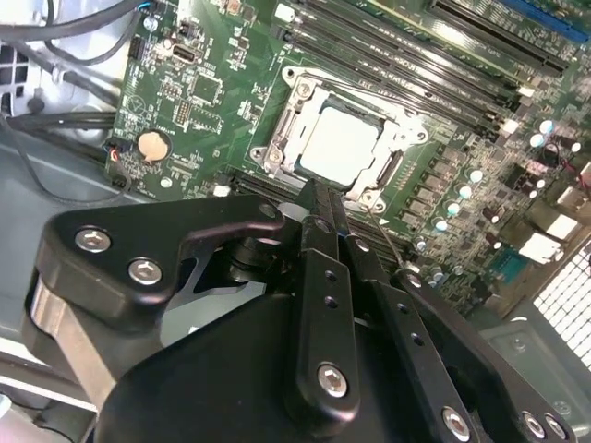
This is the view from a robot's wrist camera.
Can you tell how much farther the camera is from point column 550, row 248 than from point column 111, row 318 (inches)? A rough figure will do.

~7 inches

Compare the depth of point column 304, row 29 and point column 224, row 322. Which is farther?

point column 304, row 29

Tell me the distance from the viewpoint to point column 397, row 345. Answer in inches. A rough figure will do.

~3 inches

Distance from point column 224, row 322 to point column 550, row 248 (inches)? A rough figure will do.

~10 inches

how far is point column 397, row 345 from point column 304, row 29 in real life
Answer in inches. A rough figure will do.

~8 inches

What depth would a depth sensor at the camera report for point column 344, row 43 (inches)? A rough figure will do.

~9 inches

